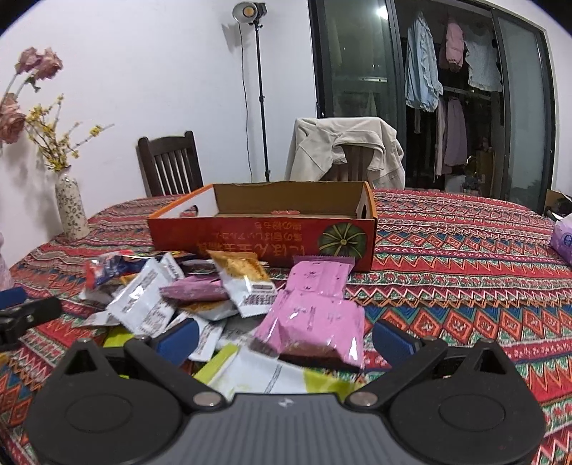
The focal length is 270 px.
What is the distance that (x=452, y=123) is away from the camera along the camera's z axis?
96.76 inches

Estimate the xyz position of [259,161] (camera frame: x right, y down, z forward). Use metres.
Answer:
(-0.201, -0.714, 1.867)

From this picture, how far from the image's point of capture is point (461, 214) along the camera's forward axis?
0.510 meters

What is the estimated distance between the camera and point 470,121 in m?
2.577

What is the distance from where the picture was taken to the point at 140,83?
0.796 metres

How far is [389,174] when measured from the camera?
1.139 metres

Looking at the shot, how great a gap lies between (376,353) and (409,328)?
48 mm

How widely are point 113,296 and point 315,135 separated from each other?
1.141 meters

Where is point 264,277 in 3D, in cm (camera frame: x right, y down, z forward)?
(-2.2, 1.9, 25.5)

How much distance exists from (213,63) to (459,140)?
2954mm

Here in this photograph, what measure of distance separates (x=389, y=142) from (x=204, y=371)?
47.83 inches

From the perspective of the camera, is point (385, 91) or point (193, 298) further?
point (385, 91)

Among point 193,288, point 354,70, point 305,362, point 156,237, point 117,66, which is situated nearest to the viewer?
point 305,362

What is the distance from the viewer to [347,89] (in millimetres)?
1748

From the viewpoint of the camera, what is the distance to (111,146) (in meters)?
0.732

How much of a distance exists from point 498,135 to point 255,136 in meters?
3.310

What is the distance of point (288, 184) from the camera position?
517 mm

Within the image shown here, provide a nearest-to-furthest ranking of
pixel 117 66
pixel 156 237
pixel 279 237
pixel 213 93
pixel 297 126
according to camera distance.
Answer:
pixel 279 237 < pixel 156 237 < pixel 117 66 < pixel 297 126 < pixel 213 93

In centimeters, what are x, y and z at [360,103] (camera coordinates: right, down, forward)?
(58.5, -122.9, 179.7)

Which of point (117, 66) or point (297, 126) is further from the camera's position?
point (297, 126)

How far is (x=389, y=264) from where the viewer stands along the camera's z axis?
336mm

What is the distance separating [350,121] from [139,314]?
3.982ft

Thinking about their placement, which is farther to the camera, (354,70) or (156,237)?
(354,70)
